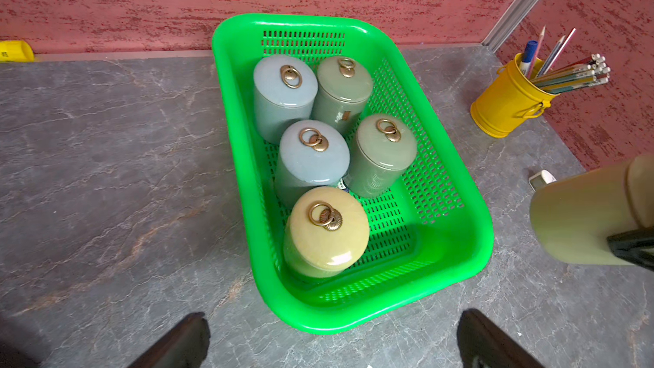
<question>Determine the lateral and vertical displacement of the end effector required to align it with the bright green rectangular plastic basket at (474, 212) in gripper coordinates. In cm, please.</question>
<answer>16.6cm to the right; 8.5cm down</answer>
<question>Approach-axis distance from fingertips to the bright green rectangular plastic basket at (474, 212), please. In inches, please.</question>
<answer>7.5in</answer>
